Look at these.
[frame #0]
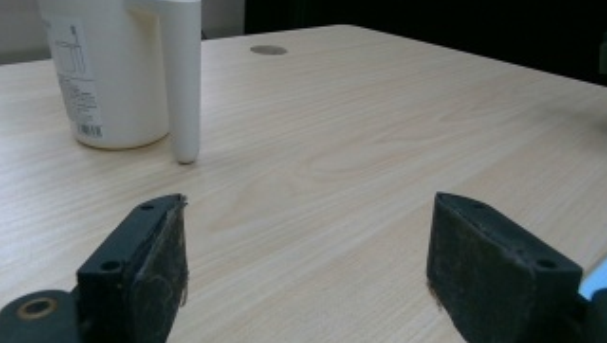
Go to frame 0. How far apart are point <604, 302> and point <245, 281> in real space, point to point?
About 13.2 centimetres apart.
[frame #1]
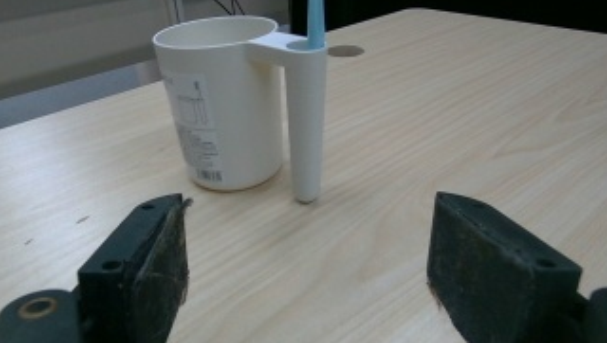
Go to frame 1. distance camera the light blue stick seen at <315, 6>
That's 19.9 centimetres.
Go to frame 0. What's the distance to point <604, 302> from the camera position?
Roughly 6.5 centimetres.
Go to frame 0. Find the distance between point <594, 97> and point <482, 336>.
Looks like 48.6 centimetres.
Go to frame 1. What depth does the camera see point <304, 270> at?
21.0 centimetres or so.
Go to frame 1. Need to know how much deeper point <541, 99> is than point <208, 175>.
Something like 11.9 centimetres.
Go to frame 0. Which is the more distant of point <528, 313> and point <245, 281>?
I'd go with point <245, 281>.
